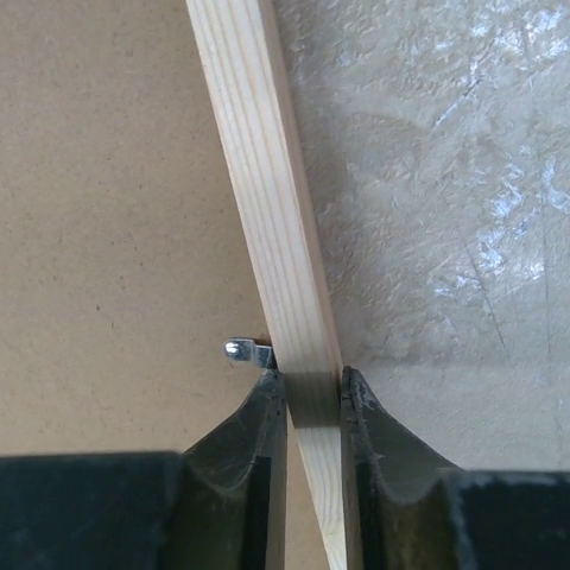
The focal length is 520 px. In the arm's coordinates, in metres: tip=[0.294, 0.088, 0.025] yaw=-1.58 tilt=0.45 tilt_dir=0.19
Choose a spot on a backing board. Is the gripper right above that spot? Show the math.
Backing board: pixel (12, 214)
Going straight down, the gripper lands at: (320, 362)
Gap right in the image ≈ -0.089 m
Gap up in the image ≈ 0.045 m
Image right, in the arm's axes = (cos(yaw), sin(yaw)) = (cos(-1.58), sin(-1.58)) = (-0.009, -1.000)
Image up, in the arm's axes = (-sin(yaw), cos(yaw)) = (1.000, -0.009)
Move = gap right · image right + gap up · image up = -0.089 · (-0.009, -1.000) + 0.045 · (1.000, -0.009) = (0.046, 0.089) m
Goal = tip + move = (0.294, 0.088) + (0.046, 0.089) = (0.340, 0.177) m
Distance to move = √(0.046² + 0.089²) = 0.100 m
Lined up (within 0.02 m)? 0.100 ≥ 0.02, so no
